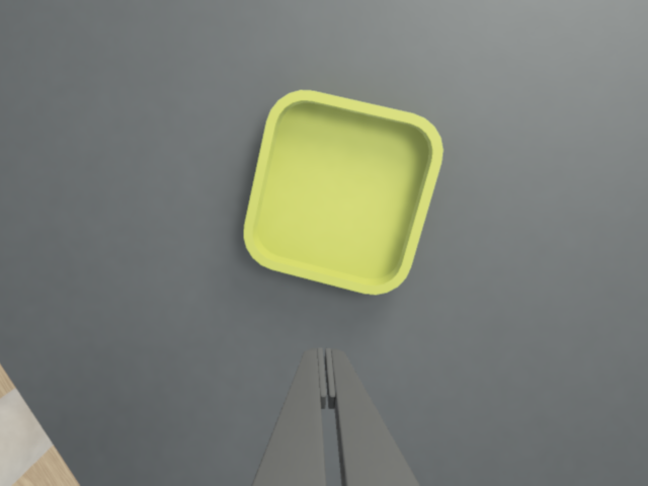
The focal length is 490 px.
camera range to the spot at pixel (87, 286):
36.4cm
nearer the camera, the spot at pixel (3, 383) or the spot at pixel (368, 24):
the spot at pixel (368, 24)
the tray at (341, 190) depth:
33.6cm
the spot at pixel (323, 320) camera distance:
35.7cm
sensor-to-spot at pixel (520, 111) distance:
32.3cm
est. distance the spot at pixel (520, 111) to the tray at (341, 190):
12.3cm
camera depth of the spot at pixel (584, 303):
34.3cm
